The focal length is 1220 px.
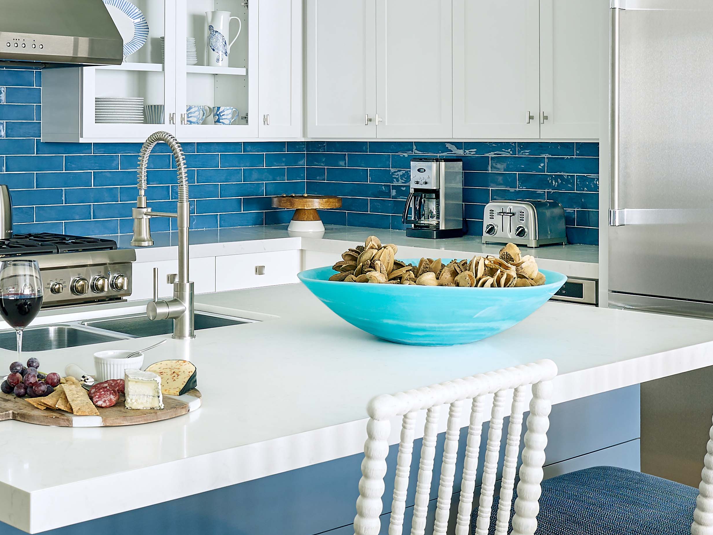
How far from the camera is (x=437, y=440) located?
1.72 metres

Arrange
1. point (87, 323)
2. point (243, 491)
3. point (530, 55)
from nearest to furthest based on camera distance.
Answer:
point (243, 491) → point (87, 323) → point (530, 55)

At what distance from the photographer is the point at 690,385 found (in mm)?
4148

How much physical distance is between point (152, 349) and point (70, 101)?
2.77 m

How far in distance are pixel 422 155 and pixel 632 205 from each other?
1616 mm

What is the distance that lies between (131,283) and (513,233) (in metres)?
1.53

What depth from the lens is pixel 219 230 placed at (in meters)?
5.73

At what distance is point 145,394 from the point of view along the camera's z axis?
183cm

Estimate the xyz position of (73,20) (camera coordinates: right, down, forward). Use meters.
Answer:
(-1.08, -0.94, 4.53)

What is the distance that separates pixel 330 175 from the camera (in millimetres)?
6091

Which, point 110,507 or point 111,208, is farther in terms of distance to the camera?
point 111,208

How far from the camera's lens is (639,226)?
4169 mm

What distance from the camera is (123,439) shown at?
1.72m

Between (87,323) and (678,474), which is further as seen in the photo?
(678,474)

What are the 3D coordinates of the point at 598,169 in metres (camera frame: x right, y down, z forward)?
(0.96, -0.40, 4.94)

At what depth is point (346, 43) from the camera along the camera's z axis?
18.1 ft

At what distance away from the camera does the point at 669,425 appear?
4.22 m

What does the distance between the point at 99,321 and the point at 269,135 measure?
2971 millimetres

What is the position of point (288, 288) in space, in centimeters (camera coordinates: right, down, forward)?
(-19, 5, 337)

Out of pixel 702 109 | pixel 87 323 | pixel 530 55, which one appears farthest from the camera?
pixel 530 55

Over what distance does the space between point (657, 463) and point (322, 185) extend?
2464 millimetres

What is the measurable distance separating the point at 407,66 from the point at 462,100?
1.10ft

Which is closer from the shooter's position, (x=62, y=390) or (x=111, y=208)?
(x=62, y=390)
